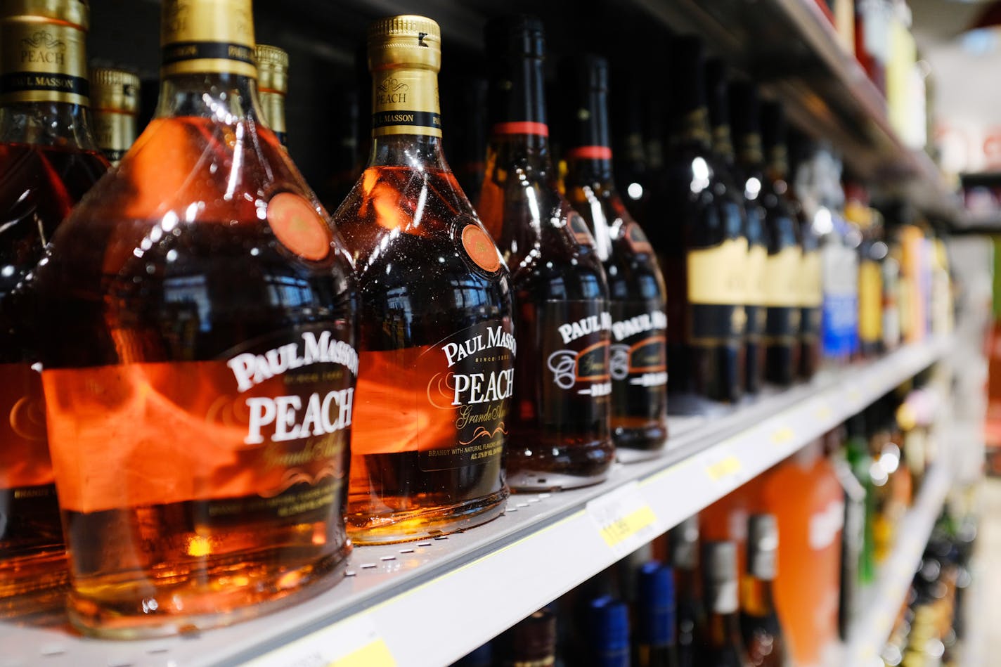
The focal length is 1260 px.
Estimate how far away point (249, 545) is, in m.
0.52
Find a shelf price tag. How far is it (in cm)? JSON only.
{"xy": [623, 519], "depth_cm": 70.8}
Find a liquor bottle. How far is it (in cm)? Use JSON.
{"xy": [422, 315], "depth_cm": 60.4}
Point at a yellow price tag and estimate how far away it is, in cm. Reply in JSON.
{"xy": [367, 657], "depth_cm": 52.0}
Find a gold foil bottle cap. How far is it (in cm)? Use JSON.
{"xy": [405, 43], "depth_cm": 60.4}
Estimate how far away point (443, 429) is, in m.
0.62
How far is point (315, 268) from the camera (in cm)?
53.1
